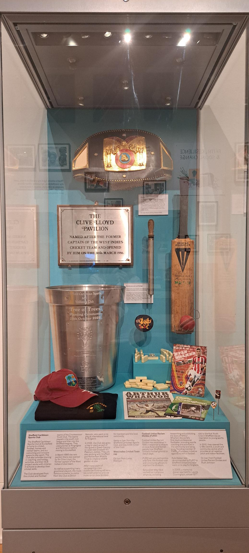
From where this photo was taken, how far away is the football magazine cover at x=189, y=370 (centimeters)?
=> 207.8
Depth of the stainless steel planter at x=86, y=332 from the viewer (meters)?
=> 1.974
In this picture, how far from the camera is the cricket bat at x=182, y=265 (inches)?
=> 82.6
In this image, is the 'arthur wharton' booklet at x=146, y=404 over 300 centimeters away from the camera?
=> Nope
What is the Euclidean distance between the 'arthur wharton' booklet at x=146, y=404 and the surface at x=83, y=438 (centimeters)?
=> 33.9
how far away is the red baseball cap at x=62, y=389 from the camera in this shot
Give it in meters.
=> 2.008
